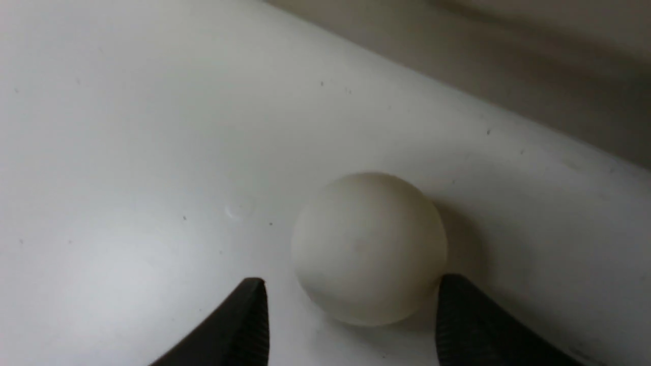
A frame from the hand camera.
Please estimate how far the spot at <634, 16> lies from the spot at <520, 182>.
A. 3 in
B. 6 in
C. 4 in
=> A
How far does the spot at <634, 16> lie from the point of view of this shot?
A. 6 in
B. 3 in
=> A
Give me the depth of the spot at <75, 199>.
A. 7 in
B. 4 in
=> A
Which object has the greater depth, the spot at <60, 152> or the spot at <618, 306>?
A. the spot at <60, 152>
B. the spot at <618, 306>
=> A
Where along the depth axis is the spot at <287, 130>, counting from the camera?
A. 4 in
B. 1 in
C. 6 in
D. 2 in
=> C
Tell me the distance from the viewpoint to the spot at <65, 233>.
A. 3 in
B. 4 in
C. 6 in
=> C
